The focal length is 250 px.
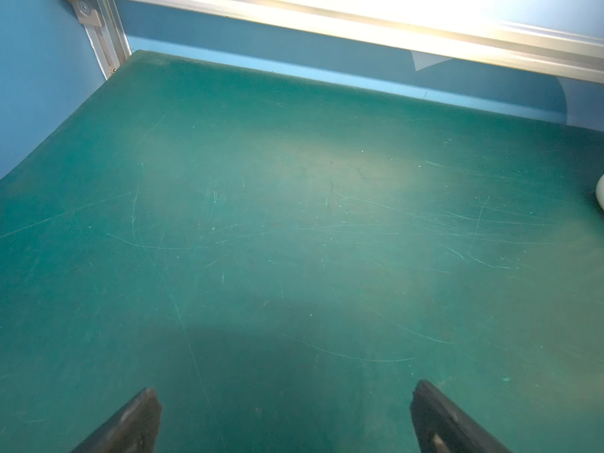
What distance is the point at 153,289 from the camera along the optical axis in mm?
158

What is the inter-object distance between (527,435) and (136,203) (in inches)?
11.67

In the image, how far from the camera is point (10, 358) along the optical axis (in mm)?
122

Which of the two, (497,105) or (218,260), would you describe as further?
(497,105)

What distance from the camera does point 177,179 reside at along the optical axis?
217mm

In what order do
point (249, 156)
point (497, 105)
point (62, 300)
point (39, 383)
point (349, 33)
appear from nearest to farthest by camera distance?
point (39, 383) → point (62, 300) → point (249, 156) → point (349, 33) → point (497, 105)

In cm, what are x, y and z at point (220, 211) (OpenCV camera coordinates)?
(-6.7, -1.0, 20.3)

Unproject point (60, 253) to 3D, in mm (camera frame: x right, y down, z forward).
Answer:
(-166, 17, 161)

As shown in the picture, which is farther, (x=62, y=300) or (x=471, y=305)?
(x=471, y=305)

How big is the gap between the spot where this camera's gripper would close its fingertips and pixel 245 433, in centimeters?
5.8

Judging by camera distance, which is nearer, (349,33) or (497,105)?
(349,33)

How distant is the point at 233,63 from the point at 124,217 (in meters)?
0.259

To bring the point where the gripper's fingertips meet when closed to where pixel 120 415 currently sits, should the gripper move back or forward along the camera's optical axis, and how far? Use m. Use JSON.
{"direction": "back", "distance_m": 0.019}

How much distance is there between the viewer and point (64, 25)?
0.272 metres

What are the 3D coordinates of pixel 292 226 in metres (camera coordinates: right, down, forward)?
(-0.008, 0.001, 0.206)

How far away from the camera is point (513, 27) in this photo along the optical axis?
304mm

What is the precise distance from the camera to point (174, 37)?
12.80 inches

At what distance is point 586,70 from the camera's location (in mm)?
318

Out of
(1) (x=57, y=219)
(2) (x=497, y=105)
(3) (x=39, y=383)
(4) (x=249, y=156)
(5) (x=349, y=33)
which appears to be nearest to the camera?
(3) (x=39, y=383)

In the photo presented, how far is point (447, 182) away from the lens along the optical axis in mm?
273

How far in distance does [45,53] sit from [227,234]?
274mm

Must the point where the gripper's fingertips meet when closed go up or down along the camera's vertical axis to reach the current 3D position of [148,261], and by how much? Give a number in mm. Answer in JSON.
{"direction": "up", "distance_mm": 34}

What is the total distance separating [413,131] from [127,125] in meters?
0.314

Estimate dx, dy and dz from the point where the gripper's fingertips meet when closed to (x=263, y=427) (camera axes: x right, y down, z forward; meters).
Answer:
(-0.013, 0.041, 0.036)

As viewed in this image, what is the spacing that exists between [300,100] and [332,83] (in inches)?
2.68

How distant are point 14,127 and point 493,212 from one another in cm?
45.5

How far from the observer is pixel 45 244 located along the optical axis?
0.535 feet
